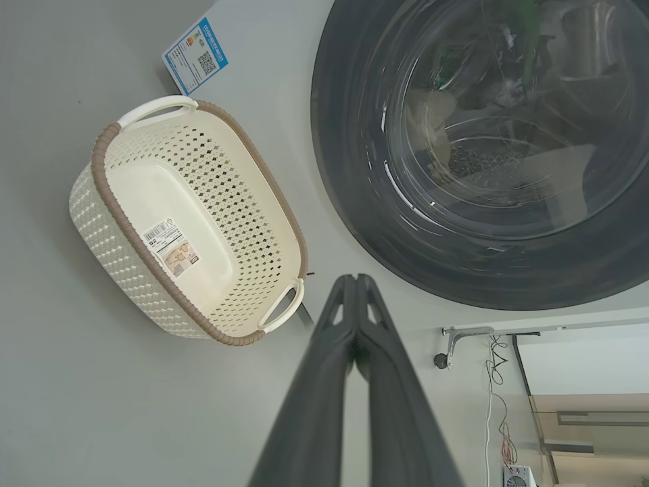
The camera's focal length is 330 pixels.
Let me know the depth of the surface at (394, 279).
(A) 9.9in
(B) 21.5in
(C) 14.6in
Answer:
(B)
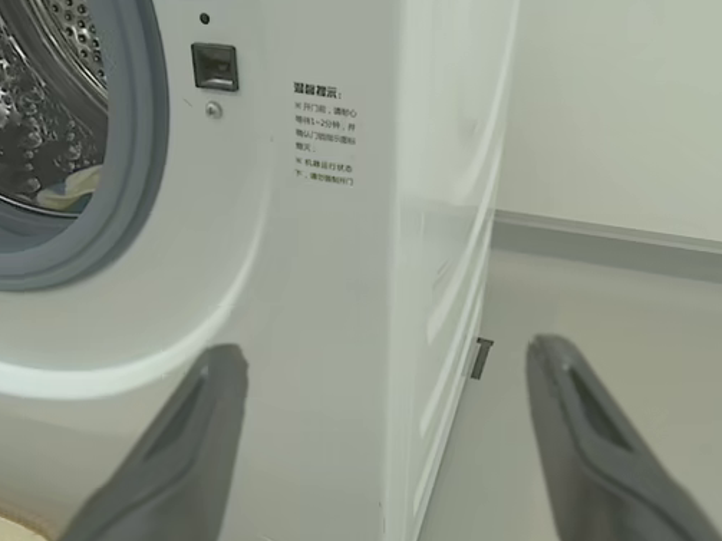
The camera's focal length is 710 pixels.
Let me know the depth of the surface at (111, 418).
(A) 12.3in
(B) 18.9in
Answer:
(B)
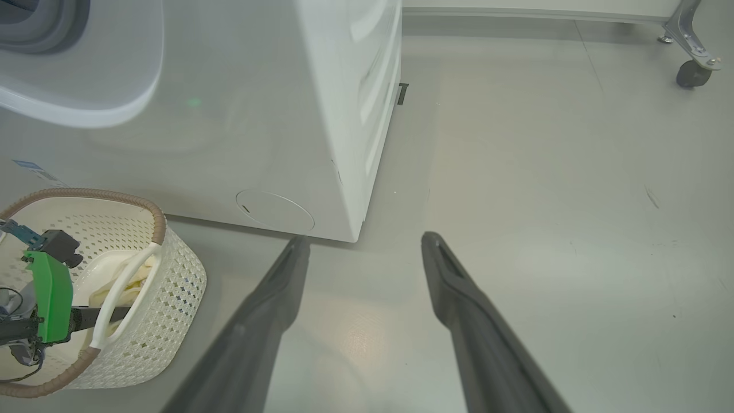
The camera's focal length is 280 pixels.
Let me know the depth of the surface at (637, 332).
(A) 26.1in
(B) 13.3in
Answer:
(B)
